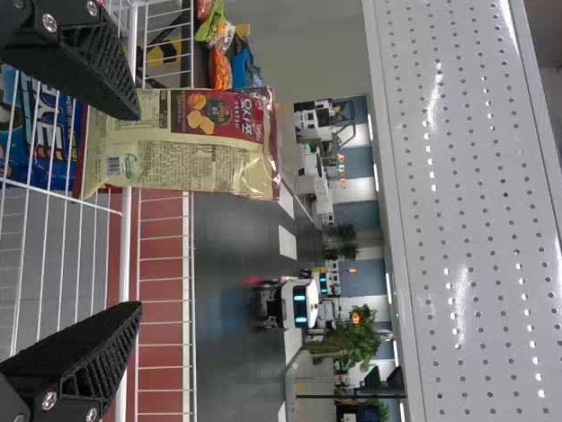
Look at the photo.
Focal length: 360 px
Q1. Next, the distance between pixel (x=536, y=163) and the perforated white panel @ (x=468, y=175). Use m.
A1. approx. 0.077 m

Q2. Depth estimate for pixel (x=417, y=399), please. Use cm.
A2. approx. 38.7 cm

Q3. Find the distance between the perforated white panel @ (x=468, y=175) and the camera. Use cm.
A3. approx. 41.5 cm

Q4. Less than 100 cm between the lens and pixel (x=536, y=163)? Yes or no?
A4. yes

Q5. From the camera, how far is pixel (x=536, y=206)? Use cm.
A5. approx. 39.8 cm

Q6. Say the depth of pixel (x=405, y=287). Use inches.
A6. approx. 16.0 in

